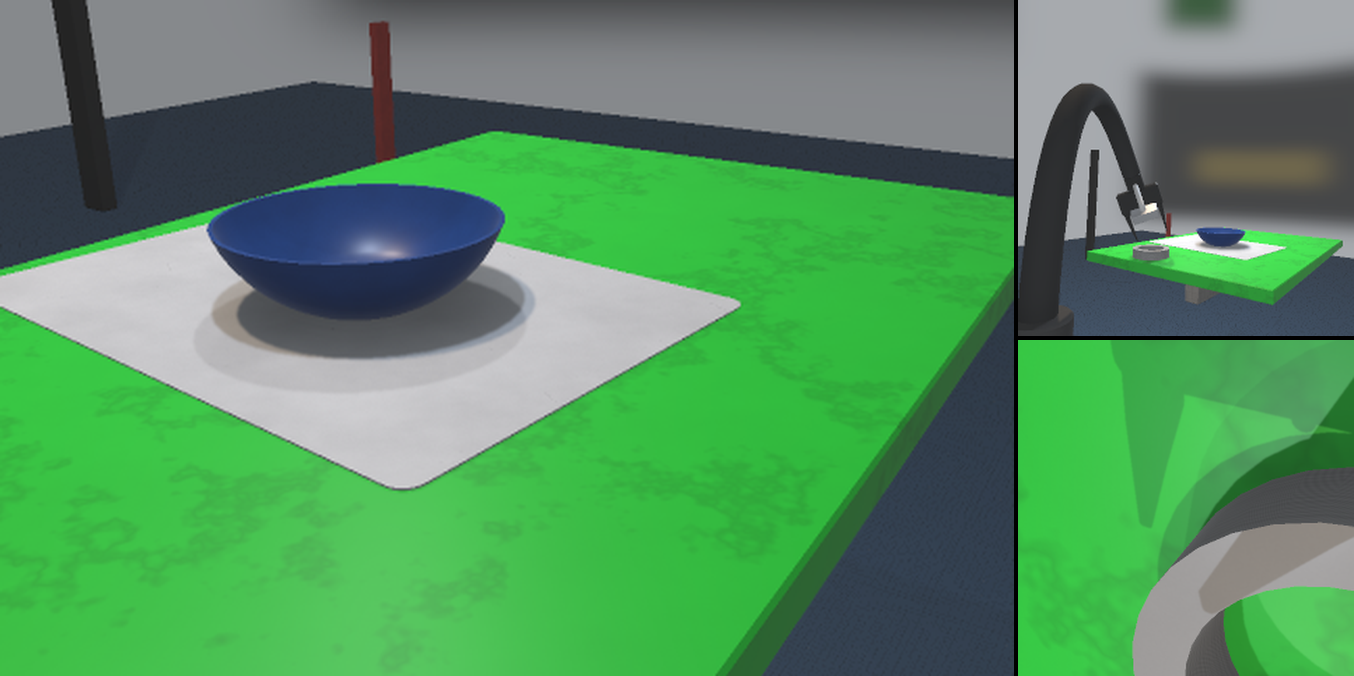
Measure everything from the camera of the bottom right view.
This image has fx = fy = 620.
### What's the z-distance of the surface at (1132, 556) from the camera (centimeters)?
It's roughly 16.6 cm from the lens.

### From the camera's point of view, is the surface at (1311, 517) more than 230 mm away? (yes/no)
No.

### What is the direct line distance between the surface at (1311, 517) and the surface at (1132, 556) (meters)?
Just about 0.067 m.

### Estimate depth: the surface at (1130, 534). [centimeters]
Its depth is about 16.2 cm.

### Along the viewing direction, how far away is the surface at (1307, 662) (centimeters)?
Around 15.7 cm.

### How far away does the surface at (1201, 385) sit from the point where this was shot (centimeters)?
13.3 cm.

